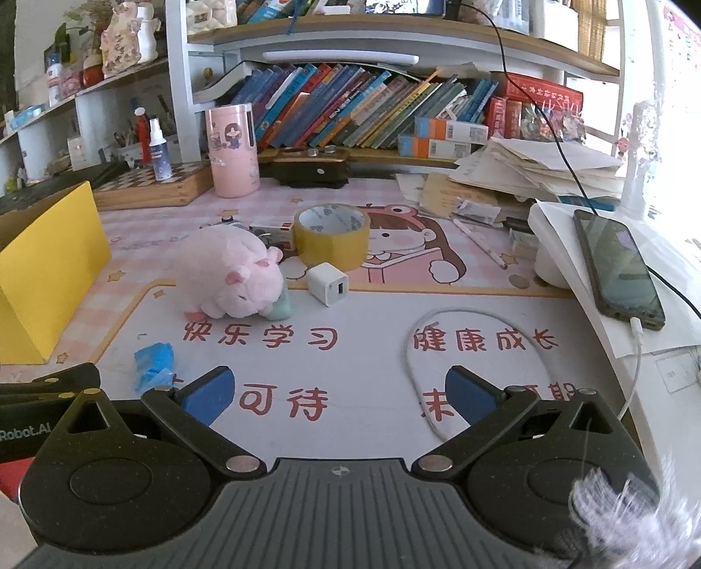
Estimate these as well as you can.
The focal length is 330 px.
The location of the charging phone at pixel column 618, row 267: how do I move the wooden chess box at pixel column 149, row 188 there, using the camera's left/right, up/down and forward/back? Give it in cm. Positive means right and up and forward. +59.5, -16.5, -29.2
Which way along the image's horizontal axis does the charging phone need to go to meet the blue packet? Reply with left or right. left
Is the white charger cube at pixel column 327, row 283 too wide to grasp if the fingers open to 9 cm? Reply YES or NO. NO.
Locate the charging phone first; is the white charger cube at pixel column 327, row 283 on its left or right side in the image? left
